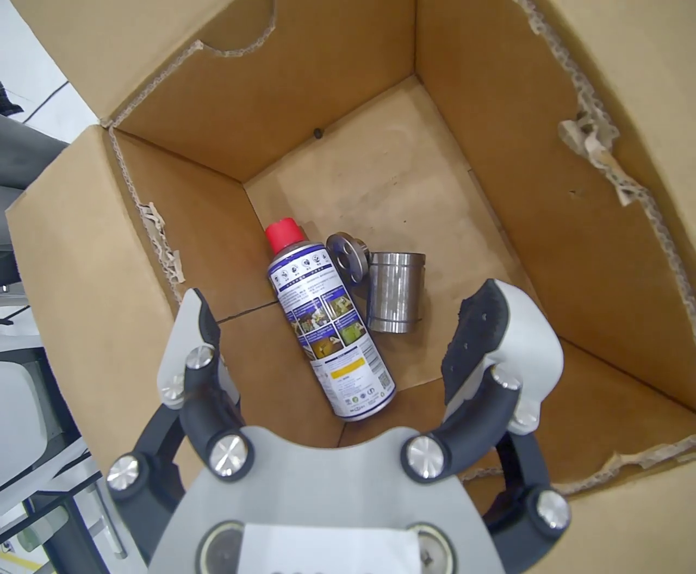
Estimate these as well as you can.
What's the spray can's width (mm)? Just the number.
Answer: 60
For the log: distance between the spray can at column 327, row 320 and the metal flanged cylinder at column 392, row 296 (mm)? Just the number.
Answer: 61
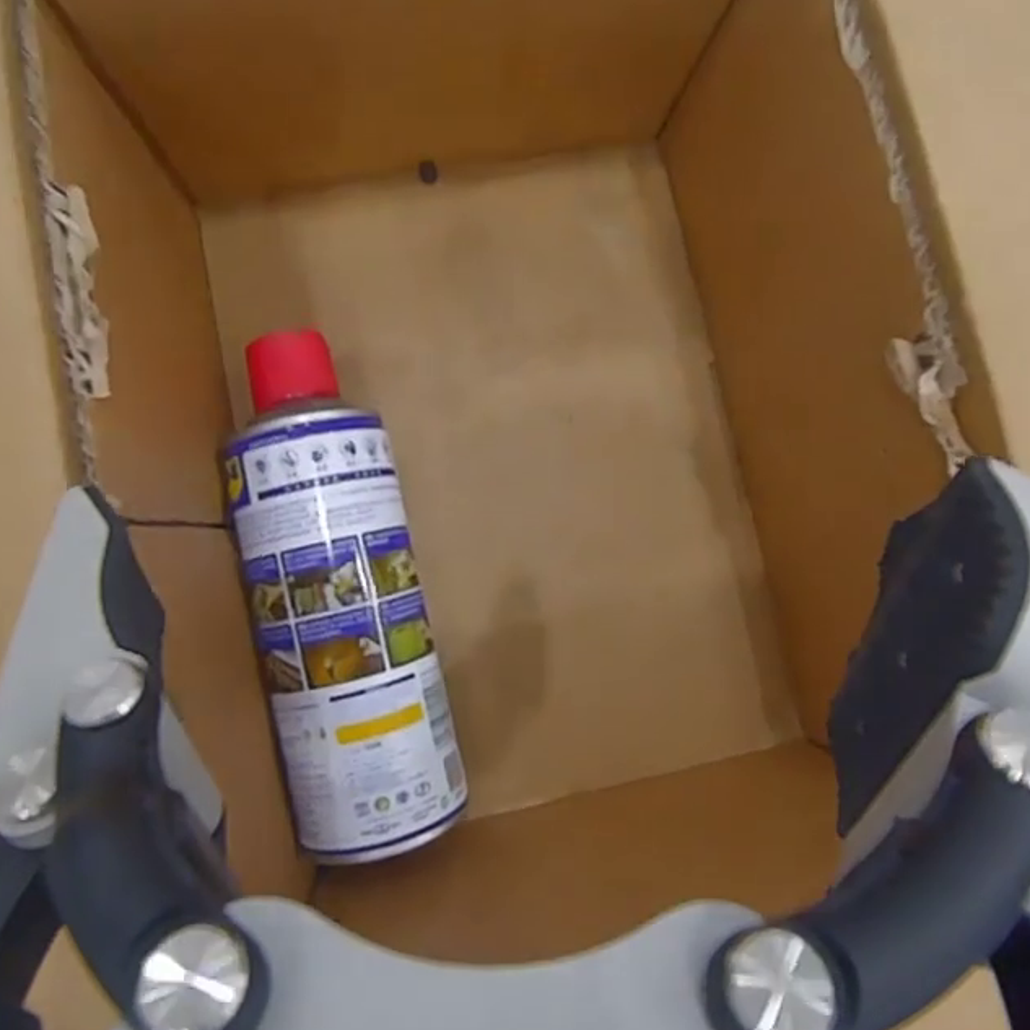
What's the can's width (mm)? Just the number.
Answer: 62
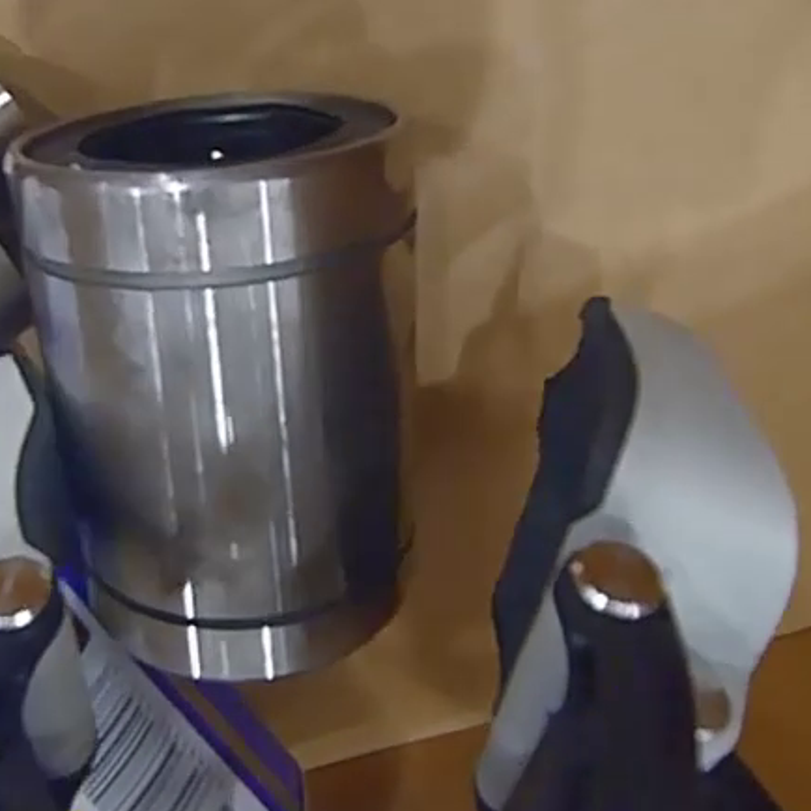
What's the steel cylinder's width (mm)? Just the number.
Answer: 41
